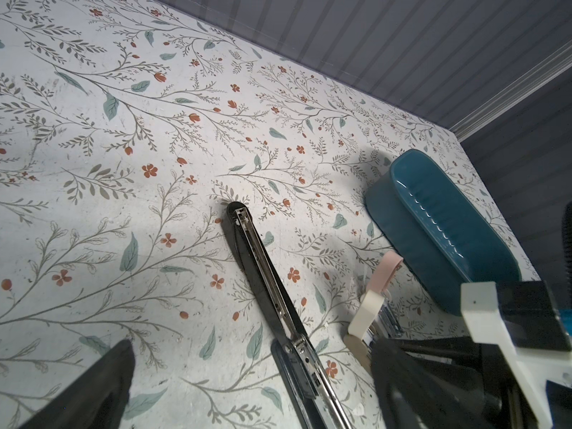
Question: In the gripper's frame, what's the up/down move from the current aim to the long black metal stapler near [320, 410]? Answer in a sentence.
Answer: In the wrist view, the vertical jog that puts the tool tip in line with the long black metal stapler near [320, 410] is 15.6 cm down.

Question: Where does the long black metal stapler near [320, 410] sit, left or right, with respect to the gripper? Answer in a sentence.
Answer: Relative to my fingers, the long black metal stapler near [320, 410] is on my right.

Question: How far is it, along the gripper's heading, from the fingertips to the long black metal stapler near [320, 410]? Answer in a sentence.
Answer: The axial distance from the jaws to the long black metal stapler near [320, 410] is 5.7 cm.

